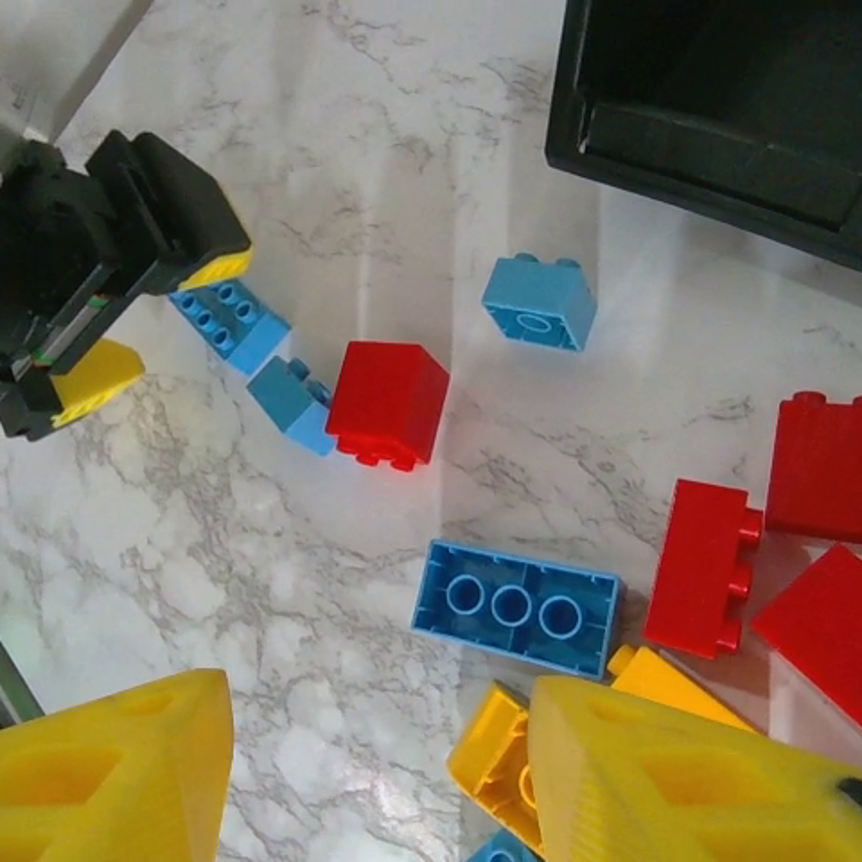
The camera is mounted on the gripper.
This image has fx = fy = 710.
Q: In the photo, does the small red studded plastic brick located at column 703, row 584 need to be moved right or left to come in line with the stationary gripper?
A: Left.
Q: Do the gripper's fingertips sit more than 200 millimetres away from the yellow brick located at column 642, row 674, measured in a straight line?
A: No.
